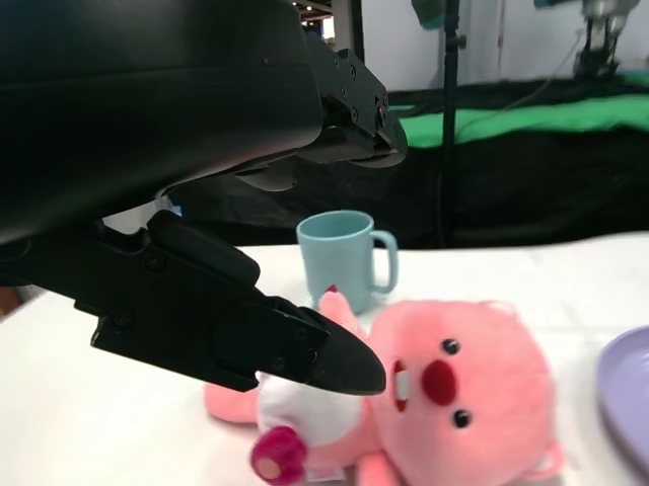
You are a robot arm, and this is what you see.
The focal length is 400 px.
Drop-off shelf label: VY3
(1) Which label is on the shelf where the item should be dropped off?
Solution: The drop-off shelf is labelled VY3.
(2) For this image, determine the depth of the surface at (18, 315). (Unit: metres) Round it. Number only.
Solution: 0.51
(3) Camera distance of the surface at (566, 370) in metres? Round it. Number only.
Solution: 0.33
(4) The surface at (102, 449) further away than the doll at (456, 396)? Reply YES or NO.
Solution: YES
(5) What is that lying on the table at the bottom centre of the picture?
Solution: It is a pink plush toy animal.
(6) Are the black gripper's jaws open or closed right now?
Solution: They are open.
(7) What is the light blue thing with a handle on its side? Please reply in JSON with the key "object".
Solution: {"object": "mug"}
